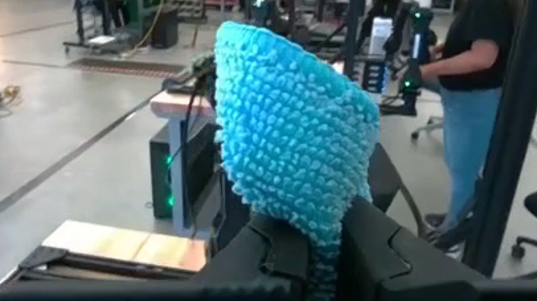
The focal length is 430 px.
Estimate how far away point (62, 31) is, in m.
5.966
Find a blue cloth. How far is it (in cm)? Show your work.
Pixel: (295, 114)
Edges: (233, 188), (367, 185)
Apparent span = sqrt((367 - 233)^2 + (188 - 185)^2) = 134 px
Physical span: about 2.7 cm
Distance from the camera = focal length * physical span / apparent span = 430 * 2.7 / 134 = 8.7 cm
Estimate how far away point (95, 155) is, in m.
3.158
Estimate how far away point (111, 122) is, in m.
3.747
